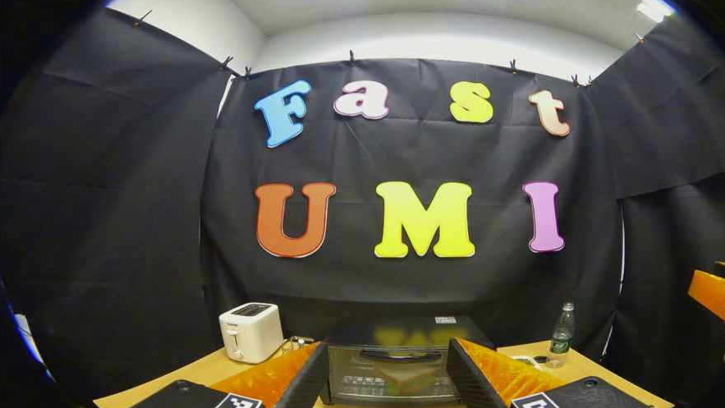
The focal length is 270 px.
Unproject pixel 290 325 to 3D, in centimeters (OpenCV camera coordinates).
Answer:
(-27.0, 47.9, 81.4)

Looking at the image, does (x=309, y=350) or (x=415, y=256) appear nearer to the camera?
(x=309, y=350)

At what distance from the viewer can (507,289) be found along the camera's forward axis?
0.781 m

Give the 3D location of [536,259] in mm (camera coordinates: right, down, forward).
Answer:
(643, 223, 795)

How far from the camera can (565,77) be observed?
998 millimetres

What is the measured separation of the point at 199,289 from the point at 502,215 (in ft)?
4.021

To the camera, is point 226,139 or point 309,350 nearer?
point 309,350

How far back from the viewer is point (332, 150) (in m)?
0.975

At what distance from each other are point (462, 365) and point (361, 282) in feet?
2.513

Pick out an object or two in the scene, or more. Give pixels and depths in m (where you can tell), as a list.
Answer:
- white toaster (250, 332): 0.552 m
- electric oven (395, 364)
- clear water bottle (562, 334)

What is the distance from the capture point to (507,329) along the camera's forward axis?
0.749 m

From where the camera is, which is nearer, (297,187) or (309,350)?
(309,350)

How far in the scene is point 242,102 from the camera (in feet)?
3.459

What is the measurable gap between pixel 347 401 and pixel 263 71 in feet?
5.303

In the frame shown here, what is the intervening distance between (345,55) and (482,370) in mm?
1432

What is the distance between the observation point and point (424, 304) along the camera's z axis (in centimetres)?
79.3

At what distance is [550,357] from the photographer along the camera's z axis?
43.9 cm

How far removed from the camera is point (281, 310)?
2.718ft
